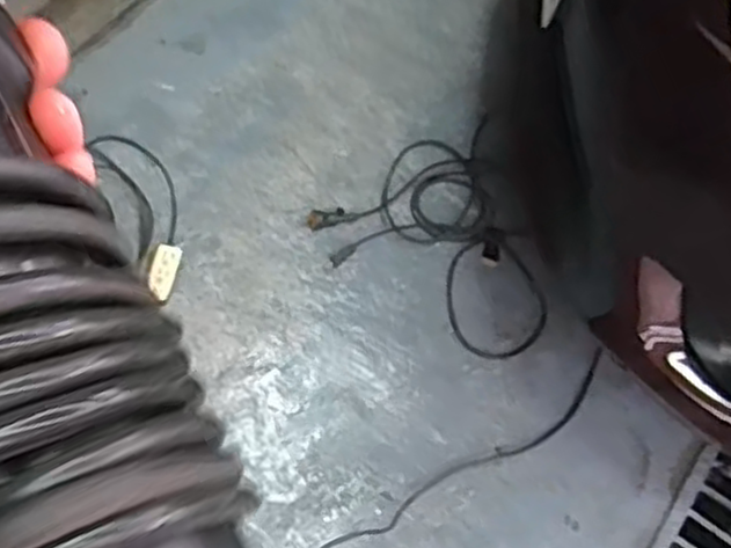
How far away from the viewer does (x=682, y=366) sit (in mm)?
1182

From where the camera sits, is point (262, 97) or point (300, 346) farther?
point (262, 97)

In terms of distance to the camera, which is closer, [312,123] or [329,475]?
[329,475]

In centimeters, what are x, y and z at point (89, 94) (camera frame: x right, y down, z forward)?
(-51.0, -33.1, 158.2)

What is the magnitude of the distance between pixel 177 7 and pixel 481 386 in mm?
947

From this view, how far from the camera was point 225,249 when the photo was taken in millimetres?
1538

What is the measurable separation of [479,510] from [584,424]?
247mm

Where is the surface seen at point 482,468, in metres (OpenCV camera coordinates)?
(0.188, 0.319, 1.437)

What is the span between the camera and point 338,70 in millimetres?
1777

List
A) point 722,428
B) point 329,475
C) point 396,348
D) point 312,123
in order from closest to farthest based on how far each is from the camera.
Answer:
point 722,428 < point 329,475 < point 396,348 < point 312,123

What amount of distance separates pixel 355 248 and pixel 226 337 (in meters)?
0.287

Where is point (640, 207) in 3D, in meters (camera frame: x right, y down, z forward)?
(0.430, -0.102, 1.449)

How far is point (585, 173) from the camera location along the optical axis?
5.147 ft

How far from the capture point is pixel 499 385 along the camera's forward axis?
1.528 meters

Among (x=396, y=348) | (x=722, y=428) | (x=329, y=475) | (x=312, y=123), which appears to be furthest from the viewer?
(x=312, y=123)

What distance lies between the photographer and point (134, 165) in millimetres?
1560

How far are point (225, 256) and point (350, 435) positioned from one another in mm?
383

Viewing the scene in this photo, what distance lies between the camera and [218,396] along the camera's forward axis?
142.6cm

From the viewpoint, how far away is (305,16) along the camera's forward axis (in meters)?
1.820

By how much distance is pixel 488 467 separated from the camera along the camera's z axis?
143.8cm

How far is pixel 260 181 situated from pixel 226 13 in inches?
15.32

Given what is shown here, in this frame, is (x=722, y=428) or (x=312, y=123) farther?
(x=312, y=123)

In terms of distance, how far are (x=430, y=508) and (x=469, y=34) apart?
1.007 metres
